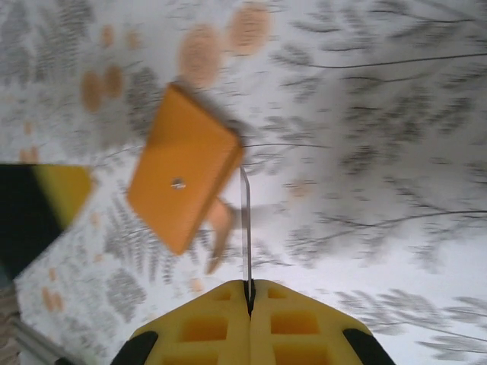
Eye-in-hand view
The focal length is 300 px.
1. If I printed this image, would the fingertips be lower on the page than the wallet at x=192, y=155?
Yep.
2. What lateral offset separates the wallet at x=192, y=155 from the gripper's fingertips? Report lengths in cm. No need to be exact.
The sideways correction needed to align the end effector with the wallet at x=192, y=155 is 4 centimeters left.
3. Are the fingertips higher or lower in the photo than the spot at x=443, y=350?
In the photo, the fingertips appear higher than the spot at x=443, y=350.
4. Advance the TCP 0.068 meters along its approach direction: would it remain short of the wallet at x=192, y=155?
yep
